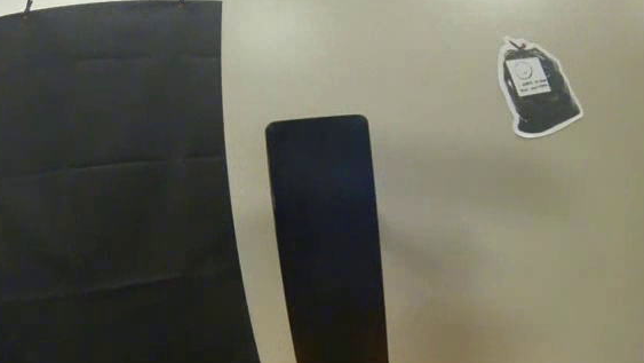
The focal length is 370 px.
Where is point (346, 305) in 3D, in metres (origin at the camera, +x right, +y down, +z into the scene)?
(0.006, 0.038, 0.095)

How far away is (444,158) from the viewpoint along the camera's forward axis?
0.12 meters

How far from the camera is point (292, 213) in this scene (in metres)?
0.10

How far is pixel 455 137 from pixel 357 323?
77 mm

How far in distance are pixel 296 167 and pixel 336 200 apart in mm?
14

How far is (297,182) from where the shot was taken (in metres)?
0.10

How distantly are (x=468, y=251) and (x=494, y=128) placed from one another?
0.05 meters

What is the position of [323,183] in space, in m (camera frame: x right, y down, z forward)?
(0.000, 0.001, 0.095)

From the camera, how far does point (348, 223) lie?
0.313 feet

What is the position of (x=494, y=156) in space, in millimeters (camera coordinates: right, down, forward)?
(60, -12, 122)

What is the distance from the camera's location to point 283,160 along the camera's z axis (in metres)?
0.10

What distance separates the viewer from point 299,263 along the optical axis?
0.10 meters

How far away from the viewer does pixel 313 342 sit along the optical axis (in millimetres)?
95

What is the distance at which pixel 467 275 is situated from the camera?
0.12 m

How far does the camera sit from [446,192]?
12.1 cm
